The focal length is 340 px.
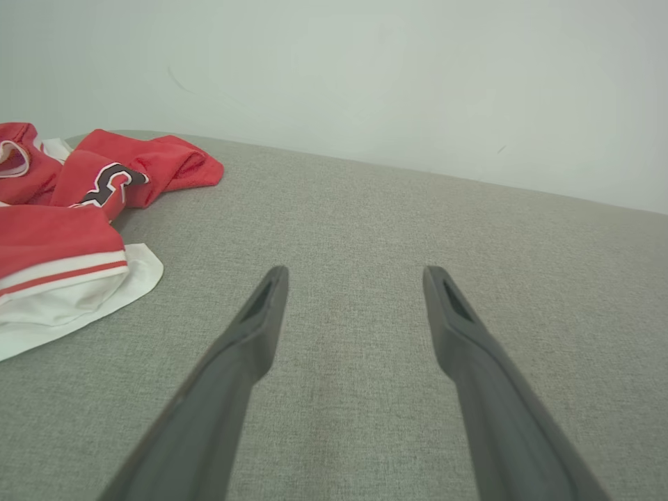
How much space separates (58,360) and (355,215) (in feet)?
0.806

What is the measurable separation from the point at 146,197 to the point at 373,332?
22.2cm

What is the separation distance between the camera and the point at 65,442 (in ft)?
0.578

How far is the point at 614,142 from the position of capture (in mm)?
585

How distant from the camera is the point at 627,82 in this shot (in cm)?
52.0

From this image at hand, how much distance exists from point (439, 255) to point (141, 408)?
244 mm

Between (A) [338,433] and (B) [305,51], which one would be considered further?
(B) [305,51]

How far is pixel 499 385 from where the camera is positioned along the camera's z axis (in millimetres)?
65

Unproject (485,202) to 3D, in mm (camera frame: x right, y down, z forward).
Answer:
(186, -58, 406)

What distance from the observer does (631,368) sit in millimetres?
246

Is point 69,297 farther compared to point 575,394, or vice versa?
point 575,394

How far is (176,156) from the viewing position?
0.323m

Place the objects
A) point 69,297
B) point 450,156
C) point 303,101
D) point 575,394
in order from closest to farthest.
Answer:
point 69,297 → point 575,394 → point 303,101 → point 450,156

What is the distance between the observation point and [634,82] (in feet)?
1.706

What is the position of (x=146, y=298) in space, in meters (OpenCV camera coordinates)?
(-0.126, 0.032, 0.236)

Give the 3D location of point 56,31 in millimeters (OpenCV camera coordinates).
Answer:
(-425, -335, 511)

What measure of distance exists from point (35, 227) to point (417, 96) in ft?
1.723

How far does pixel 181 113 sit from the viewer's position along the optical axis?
585mm

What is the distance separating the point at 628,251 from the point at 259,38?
1.883 feet

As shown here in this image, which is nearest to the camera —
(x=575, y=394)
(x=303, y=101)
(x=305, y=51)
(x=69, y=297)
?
(x=69, y=297)

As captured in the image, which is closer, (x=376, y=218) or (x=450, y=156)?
(x=376, y=218)

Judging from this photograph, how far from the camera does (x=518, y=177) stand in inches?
25.14

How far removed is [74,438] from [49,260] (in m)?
0.099
